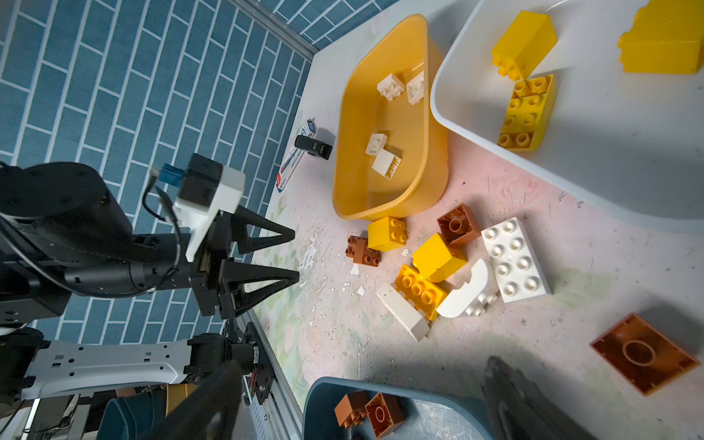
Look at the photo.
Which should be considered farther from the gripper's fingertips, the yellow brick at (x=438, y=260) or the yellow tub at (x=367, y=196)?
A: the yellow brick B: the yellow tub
B: the yellow tub
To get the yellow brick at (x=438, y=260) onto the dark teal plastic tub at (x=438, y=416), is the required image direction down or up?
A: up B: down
B: down
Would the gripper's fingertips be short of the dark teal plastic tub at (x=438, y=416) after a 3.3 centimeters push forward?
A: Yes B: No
A: Yes
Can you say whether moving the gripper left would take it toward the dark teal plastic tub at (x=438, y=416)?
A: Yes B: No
B: No
